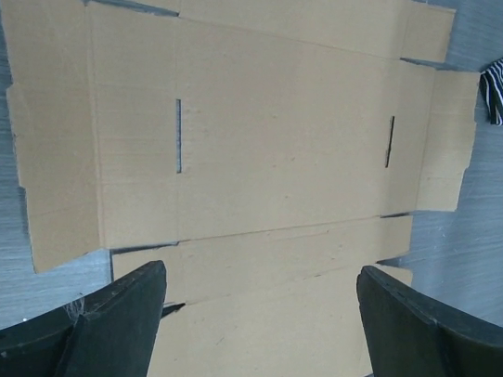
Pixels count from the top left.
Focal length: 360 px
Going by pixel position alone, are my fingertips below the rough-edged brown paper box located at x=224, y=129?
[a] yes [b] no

[a] yes

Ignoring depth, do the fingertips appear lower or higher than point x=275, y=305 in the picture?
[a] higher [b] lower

[a] higher

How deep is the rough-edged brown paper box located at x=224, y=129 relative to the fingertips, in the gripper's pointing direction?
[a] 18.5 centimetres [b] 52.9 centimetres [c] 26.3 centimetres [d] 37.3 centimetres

[a] 18.5 centimetres

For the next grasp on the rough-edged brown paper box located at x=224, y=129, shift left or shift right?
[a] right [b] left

[b] left

